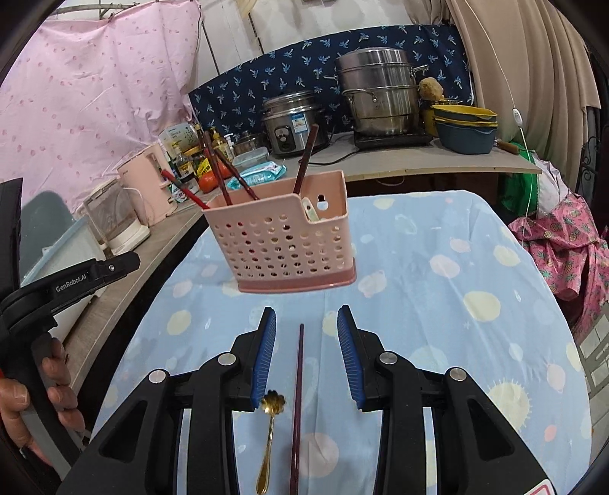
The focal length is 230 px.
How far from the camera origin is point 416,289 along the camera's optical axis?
281 mm

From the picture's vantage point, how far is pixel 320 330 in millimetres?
276

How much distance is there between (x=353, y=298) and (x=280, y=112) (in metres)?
0.781

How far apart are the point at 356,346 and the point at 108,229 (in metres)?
0.897

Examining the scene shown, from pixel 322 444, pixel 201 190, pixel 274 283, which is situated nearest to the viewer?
pixel 322 444

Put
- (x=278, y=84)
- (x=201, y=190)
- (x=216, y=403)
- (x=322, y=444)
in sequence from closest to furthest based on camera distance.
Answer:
1. (x=216, y=403)
2. (x=322, y=444)
3. (x=201, y=190)
4. (x=278, y=84)

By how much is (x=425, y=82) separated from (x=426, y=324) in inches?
34.75

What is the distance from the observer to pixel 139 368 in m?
0.277

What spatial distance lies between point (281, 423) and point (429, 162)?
2.235ft

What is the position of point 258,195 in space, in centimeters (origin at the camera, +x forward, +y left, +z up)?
(32.3, 6.7, 8.5)

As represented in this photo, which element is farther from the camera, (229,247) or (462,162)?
(462,162)

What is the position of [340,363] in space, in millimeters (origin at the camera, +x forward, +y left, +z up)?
(236, -37, -116)

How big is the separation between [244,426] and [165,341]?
7.98 inches

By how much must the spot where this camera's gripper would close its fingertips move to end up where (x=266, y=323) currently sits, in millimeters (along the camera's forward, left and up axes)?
(-25, 19, 6)

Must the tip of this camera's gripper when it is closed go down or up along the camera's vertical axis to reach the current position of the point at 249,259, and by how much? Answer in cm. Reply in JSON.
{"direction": "up", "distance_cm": 3.2}

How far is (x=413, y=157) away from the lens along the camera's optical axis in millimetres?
614

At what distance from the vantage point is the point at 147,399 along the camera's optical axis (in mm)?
51

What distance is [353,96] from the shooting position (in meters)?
0.648

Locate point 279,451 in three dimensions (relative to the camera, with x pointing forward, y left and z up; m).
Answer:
(0.170, 0.025, -0.190)

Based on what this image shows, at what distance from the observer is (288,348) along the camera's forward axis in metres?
0.267

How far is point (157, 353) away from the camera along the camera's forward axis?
0.296 meters

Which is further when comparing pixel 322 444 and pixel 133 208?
pixel 133 208

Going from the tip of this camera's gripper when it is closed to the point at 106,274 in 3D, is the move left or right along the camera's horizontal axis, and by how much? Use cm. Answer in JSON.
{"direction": "left", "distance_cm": 16.0}

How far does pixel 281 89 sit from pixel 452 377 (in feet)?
4.052

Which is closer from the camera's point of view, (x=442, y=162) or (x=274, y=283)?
(x=274, y=283)

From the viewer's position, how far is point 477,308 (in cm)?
23.1

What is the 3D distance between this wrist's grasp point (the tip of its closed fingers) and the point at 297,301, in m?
0.196
